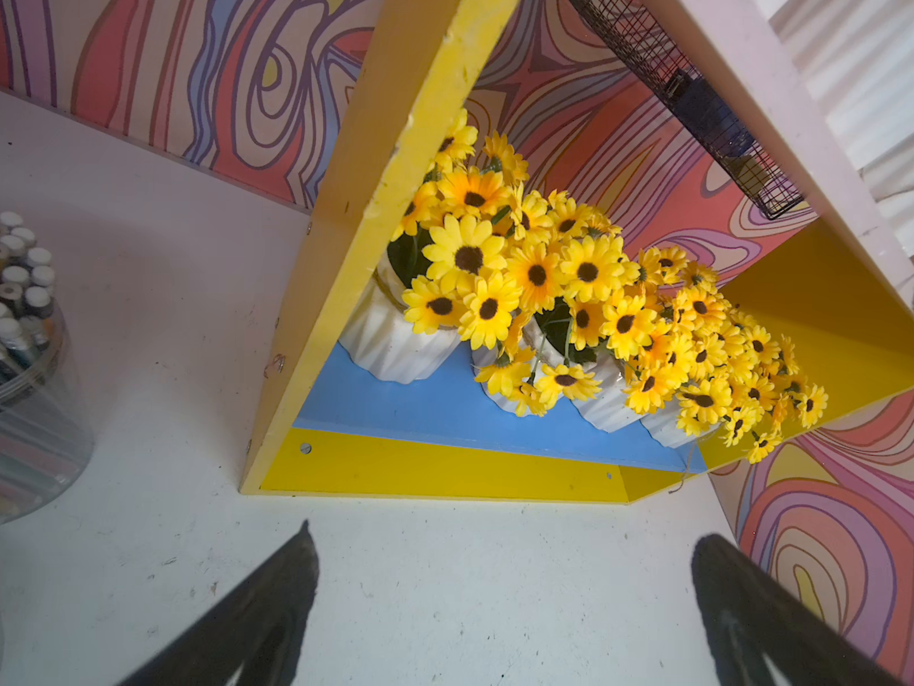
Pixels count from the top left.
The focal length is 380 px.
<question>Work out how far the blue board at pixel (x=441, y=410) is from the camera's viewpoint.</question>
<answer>30.4 centimeters</answer>
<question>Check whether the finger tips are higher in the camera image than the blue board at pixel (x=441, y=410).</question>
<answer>no</answer>
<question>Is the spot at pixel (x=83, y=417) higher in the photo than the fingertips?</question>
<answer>yes</answer>
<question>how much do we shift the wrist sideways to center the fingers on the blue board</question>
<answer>4.8 centimeters left</answer>
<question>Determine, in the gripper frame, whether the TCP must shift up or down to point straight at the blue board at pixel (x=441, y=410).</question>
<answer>down</answer>
